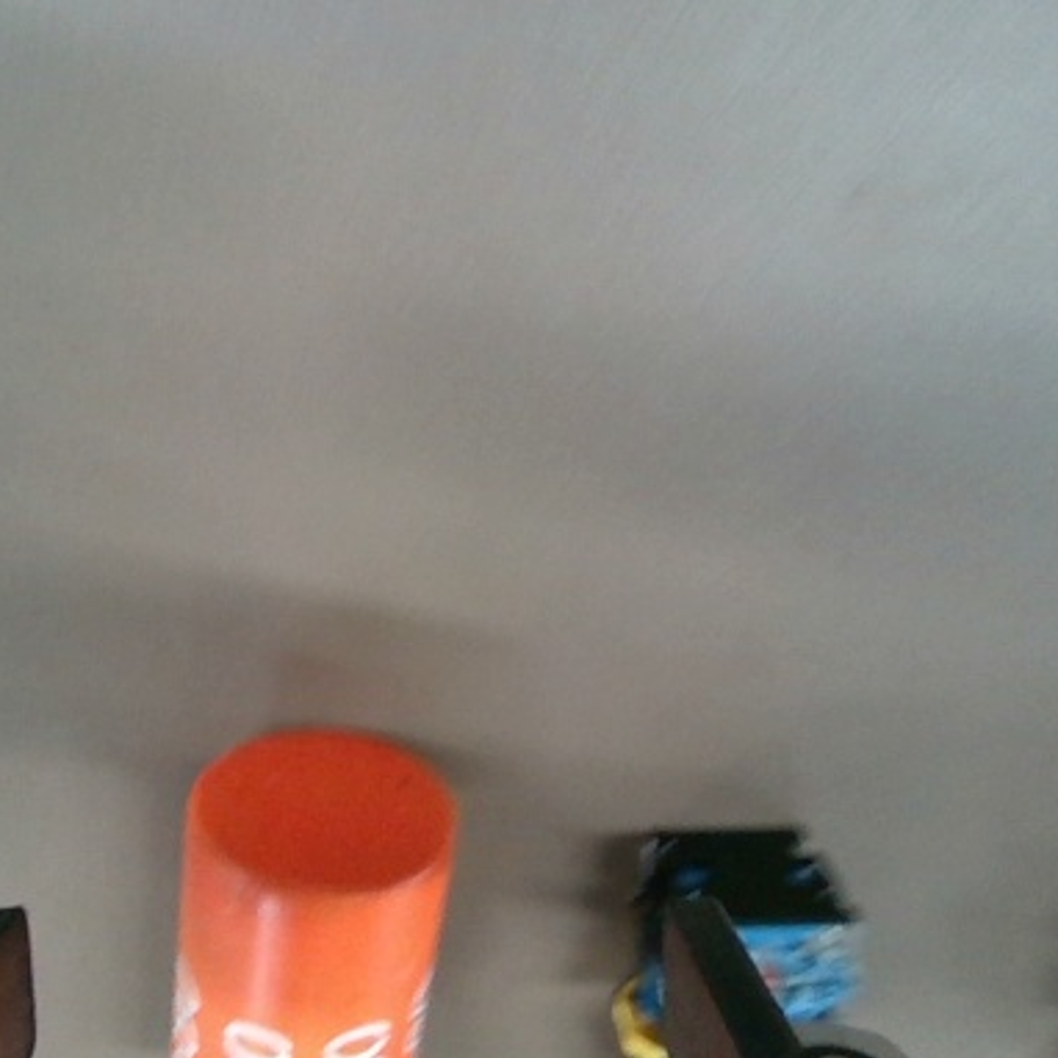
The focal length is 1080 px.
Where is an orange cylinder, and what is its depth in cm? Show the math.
Pixel: (317, 826)
Edge pixels: (178, 946), (432, 961)
Size in the image = sqrt((432 - 178)**2 + (961 - 946)**2) = 254 px
Physical size ~ 4.4 cm
Distance from the camera = focal length * physical size / size in the image = 1080 * 4.4 / 254 = 18.7 cm
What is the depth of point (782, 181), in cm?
16.8
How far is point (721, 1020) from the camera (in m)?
0.120
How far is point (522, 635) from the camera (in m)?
0.196
